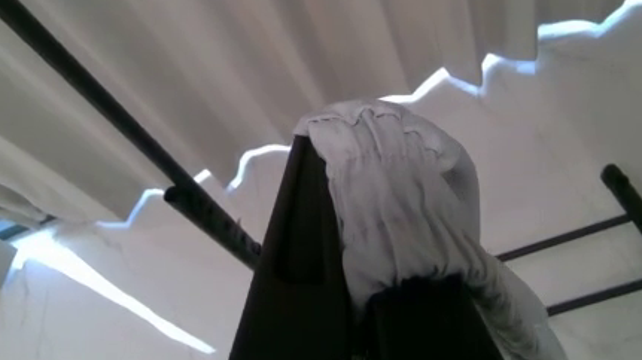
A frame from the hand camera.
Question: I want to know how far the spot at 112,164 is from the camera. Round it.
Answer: 1.5 m.

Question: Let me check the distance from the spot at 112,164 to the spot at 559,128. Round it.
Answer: 1.3 m.

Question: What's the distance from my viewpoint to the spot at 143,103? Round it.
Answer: 1.3 m.

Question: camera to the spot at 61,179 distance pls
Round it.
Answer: 1.4 m.

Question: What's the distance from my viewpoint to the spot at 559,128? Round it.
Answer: 1.3 m.

